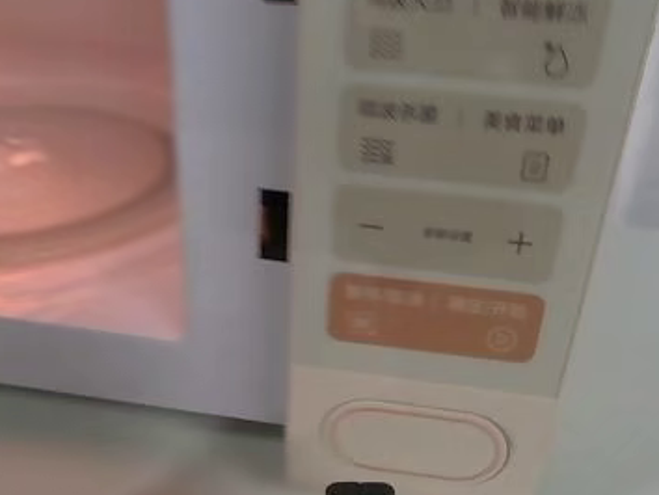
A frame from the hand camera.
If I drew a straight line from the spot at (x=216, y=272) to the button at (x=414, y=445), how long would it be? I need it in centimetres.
8.1
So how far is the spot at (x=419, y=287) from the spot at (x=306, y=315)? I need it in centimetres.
3.4
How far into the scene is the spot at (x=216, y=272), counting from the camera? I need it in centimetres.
21.7
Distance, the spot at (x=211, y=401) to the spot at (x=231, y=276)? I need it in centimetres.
6.7
